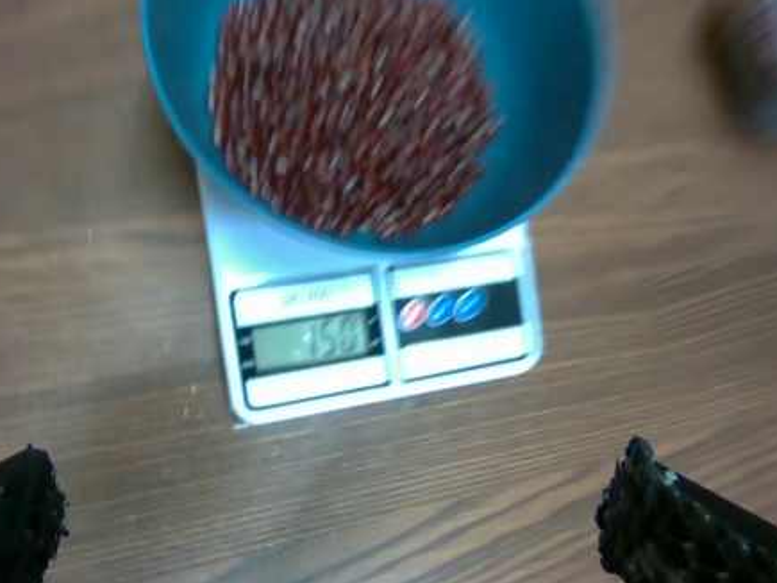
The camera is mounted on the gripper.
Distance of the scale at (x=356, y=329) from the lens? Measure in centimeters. 27.3 cm
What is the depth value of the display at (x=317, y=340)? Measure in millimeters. 269 mm
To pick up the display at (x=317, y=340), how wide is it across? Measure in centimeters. 2.1 cm
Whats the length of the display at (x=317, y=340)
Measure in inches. 2.1 in
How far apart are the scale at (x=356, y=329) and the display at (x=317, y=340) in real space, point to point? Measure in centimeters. 1.9 cm
